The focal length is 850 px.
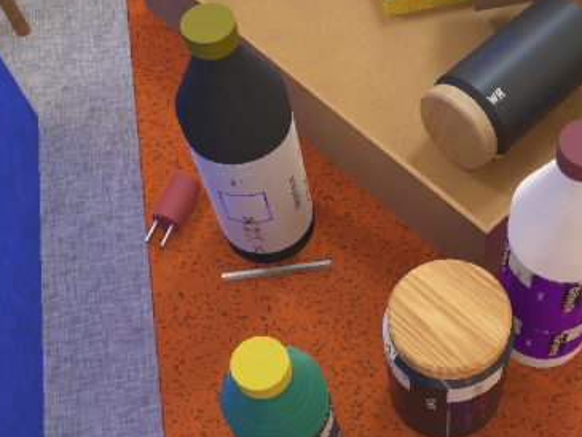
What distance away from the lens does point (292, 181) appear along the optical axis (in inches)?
22.89

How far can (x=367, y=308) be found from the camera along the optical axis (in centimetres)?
61.3

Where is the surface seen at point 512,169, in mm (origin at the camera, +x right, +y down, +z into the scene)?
(173, -39, 656)

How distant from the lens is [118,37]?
1.790 m

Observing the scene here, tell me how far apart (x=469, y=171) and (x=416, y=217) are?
2.82 inches

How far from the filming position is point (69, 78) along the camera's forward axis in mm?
1746

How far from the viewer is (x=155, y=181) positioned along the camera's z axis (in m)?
0.699

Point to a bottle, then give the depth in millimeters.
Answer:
(563, 244), 442 millimeters

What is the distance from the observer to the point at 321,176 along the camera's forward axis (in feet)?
2.233

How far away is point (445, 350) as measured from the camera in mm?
460

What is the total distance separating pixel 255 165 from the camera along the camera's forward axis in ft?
1.785

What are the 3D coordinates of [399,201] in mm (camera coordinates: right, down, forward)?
(80, -13, 628)
